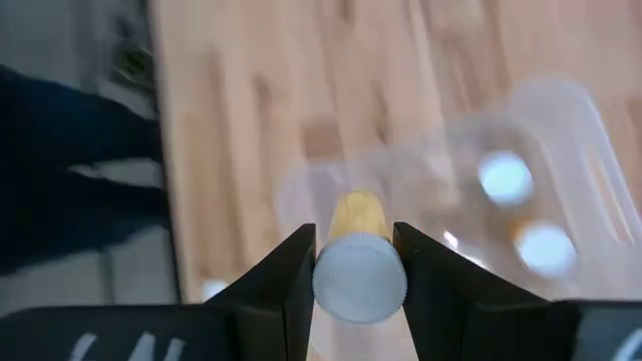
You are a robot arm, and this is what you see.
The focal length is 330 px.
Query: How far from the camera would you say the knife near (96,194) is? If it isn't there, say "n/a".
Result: n/a
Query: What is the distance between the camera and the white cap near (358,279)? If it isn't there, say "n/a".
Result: Around 8.5cm
